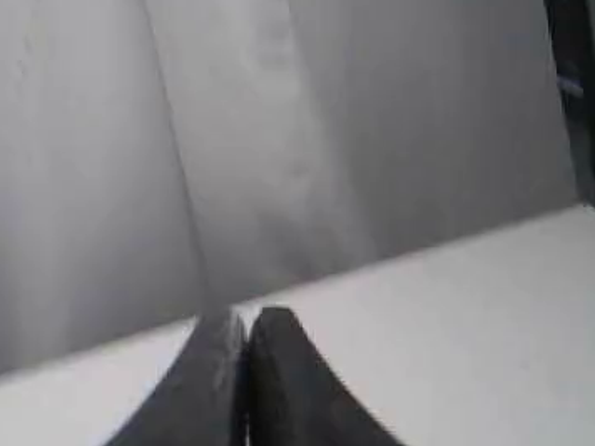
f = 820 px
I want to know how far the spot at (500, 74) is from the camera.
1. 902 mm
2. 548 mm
1

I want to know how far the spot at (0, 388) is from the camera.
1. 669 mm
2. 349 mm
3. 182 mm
1

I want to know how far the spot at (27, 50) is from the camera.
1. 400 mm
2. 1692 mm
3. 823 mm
3

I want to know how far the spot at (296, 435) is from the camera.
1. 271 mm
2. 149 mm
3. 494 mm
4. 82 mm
4

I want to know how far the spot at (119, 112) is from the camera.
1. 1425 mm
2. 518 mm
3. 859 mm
3

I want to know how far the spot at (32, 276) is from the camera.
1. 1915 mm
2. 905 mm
2

